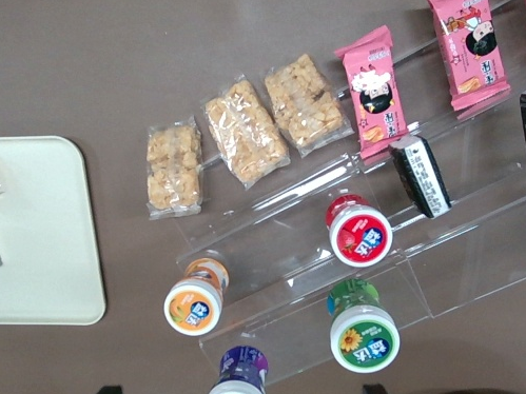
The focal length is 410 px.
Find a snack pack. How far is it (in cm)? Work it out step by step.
Pixel: (367, 58)
Endpoints: (352, 98), (397, 86)
Size in pixels = sqrt((397 - 352)**2 + (98 - 86)**2) = 47 px
True size ~ 4.7 cm
Distance = focal length * true size / size in pixels = 410 * 4.7 / 47 = 41.0 cm
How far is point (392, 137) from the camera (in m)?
0.449
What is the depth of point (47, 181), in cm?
53.5
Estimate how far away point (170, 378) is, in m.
0.617
